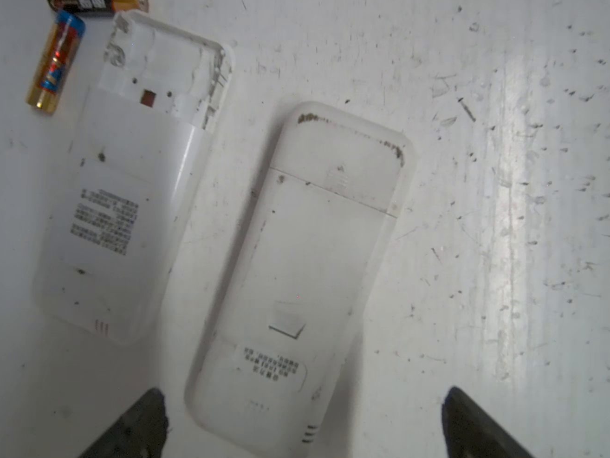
Prompt: When a scanner sweeps this picture from top to bottom, does it reach the gold battery at (x=55, y=63) earlier than the white remote?
Response: Yes.

Prompt: Suppose a fan blew on the white remote from the side that faces the centre of the picture. Which way would it get pushed, left or right?
Response: Left.

Prompt: Cutting the print down the middle and keeping only the left piece, would you still have most of the gold battery at (x=55, y=63)?
Response: Yes.

Prompt: Sharing only one half of the picture, left or right, which half would mostly leave out the white remote?
Response: Right.

Prompt: Scrolling through this picture from its upper end, which of the white remote or the gold battery at (x=55, y=63) do you come across first?
Response: The gold battery.

